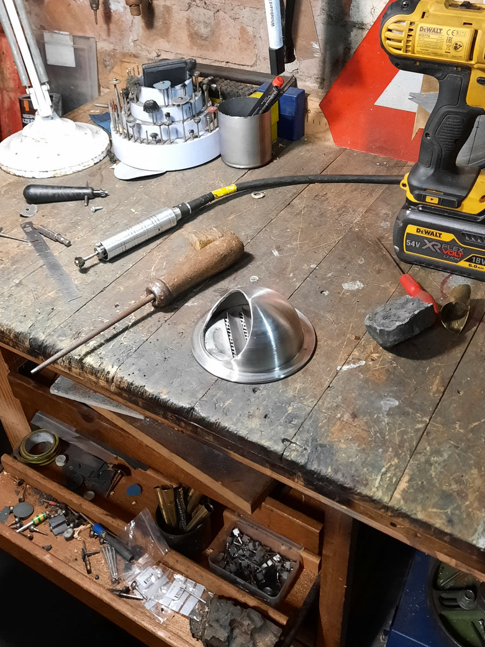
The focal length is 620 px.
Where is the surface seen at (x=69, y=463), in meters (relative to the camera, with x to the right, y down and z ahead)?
(-0.38, 0.31, 1.39)

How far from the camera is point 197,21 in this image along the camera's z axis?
55.9 inches

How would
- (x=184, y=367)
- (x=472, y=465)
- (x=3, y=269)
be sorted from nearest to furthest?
(x=472, y=465) < (x=184, y=367) < (x=3, y=269)

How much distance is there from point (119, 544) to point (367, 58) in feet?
3.60

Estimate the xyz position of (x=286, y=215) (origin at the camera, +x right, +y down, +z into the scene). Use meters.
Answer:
(0.08, -0.20, 1.16)

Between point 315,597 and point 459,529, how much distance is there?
1.82ft

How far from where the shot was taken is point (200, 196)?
3.90 ft

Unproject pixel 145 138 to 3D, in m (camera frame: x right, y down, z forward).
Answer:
(-0.20, -0.38, 1.26)

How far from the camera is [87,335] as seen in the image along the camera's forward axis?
92 cm

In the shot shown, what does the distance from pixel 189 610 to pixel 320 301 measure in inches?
24.3

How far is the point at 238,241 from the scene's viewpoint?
1025mm

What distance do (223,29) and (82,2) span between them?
43cm

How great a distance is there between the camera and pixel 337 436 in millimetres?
783

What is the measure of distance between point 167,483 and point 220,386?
1.58 feet

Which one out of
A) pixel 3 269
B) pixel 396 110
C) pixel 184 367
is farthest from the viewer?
pixel 396 110

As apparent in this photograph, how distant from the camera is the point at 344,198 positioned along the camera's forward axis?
3.94 ft

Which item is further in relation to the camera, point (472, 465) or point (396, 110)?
point (396, 110)

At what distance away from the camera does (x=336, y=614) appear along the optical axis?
1.12m

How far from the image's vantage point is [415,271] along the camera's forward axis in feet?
3.38

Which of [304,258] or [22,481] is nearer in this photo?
[304,258]

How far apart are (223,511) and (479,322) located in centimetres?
71

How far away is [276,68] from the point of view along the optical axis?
1.21 m
